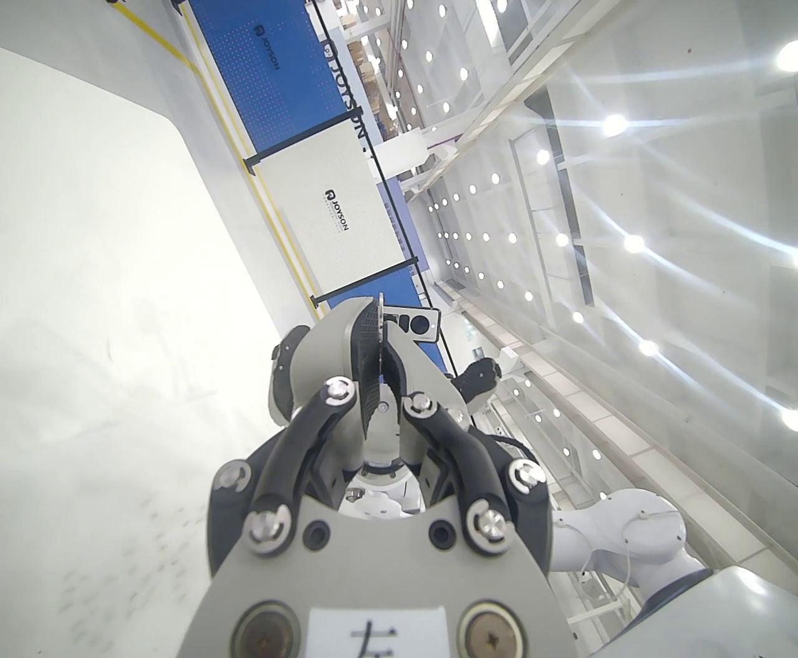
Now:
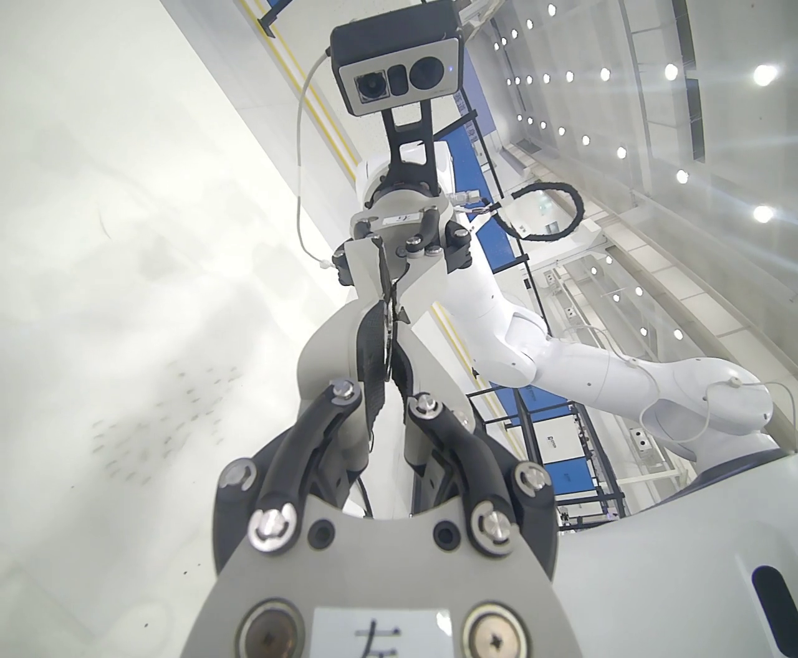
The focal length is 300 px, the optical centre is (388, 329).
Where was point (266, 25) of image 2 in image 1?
[250, 165]
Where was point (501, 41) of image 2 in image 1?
[434, 206]
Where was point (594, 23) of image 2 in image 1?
[504, 202]
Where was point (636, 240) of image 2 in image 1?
[548, 367]
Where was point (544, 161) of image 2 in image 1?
[468, 297]
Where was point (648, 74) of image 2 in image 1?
[544, 240]
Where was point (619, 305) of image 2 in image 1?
[541, 425]
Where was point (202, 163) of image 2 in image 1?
[203, 293]
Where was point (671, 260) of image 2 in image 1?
[579, 385]
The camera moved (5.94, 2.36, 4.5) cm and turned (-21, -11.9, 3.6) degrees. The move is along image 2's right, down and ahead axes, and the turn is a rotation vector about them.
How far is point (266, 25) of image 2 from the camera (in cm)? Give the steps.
Match in image 1: (250, 165)
Lens distortion: too large to triangulate
Depth by eye: about 214.3 cm
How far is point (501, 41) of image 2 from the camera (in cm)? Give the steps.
Match in image 1: (434, 206)
Lens distortion: too large to triangulate
Depth by eye: about 584.5 cm
